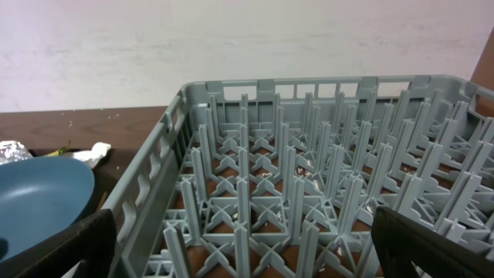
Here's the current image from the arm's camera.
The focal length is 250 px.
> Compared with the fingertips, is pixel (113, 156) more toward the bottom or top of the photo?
top
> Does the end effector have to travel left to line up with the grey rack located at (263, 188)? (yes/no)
no
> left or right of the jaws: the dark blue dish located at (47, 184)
left
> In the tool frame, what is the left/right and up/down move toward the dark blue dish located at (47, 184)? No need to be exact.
27 cm left, 13 cm down
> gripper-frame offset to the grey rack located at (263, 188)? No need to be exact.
2 cm right, 13 cm down, 20 cm forward
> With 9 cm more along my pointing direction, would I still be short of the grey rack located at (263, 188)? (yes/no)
yes
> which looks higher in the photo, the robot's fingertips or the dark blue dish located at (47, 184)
the dark blue dish located at (47, 184)
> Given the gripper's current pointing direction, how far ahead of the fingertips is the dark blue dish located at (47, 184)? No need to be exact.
21 cm
